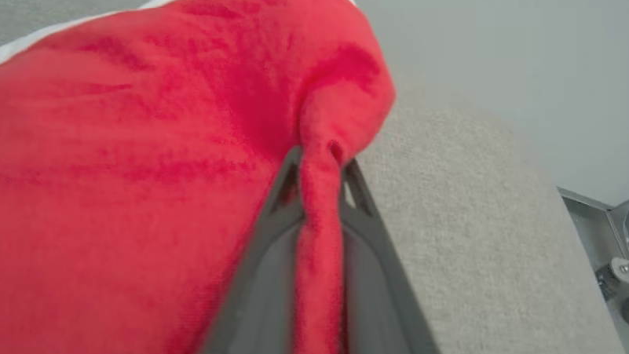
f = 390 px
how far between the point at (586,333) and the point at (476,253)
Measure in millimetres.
Approx. 68 millimeters.

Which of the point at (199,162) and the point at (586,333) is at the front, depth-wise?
The point at (199,162).

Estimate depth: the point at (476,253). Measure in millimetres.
Approx. 193 millimeters.

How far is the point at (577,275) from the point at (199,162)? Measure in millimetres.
Approx. 212 millimeters.

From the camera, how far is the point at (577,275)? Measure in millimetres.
Approx. 212 millimeters.

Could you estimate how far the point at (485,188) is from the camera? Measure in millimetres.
Approx. 222 millimeters.

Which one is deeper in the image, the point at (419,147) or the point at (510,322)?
The point at (419,147).

